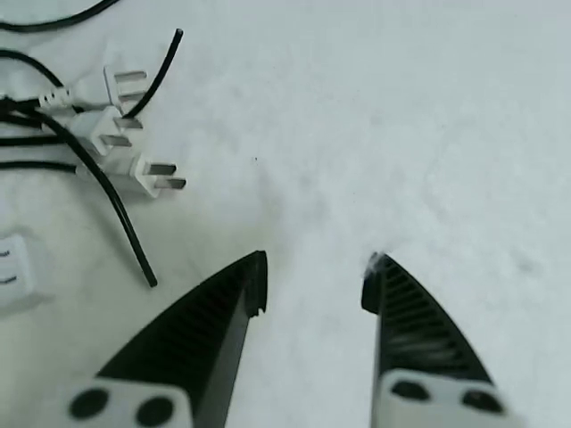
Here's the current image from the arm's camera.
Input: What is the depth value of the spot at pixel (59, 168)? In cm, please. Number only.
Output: 20.5
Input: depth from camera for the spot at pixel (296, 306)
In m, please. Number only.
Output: 0.187
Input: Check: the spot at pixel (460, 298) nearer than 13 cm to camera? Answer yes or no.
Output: No
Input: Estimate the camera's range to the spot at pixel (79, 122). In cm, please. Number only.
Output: 20.0
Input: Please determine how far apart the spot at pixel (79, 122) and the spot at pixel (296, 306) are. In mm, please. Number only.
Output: 138
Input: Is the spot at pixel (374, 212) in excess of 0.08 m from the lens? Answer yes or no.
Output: Yes
